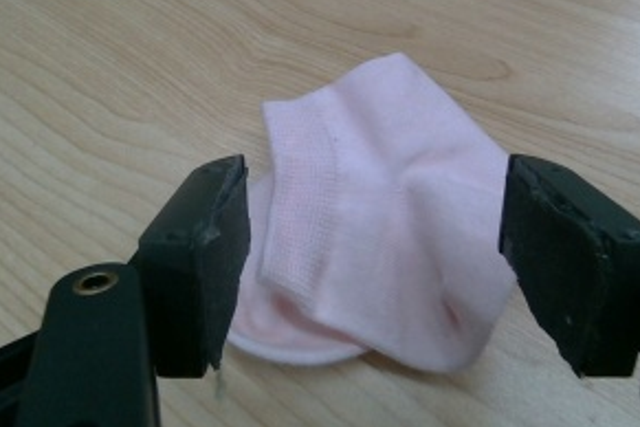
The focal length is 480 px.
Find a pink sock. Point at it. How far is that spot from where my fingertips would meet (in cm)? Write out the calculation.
Where the fingertips would meet: at (375, 192), depth ≈ 11.2 cm
Pink sock: at (385, 274), depth ≈ 13.4 cm
Ahead = object depth - fingertip depth = 13.4 - 11.2 = 2.2 cm
Right of the fingertips ≈ 0.5 cm
Down from the fingertips ≈ 2.4 cm
Straight-line distance = √(ahead² + right² + down²) = √(2.2² + 0.5² + 2.4²) = 3.3 cm
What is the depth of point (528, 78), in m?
0.181
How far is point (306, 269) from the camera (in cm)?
13.3
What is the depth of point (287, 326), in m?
0.135
